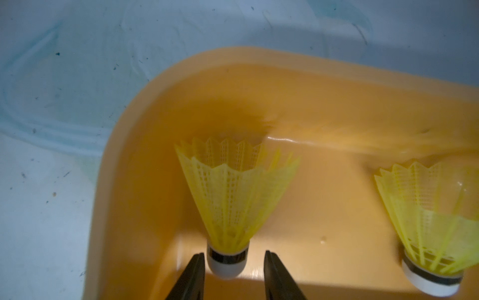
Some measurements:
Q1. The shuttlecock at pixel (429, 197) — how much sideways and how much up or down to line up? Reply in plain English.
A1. You'd go 13.1 cm right and 1.7 cm up.

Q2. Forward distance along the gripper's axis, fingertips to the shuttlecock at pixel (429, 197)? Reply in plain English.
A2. About 2.7 cm, forward only.

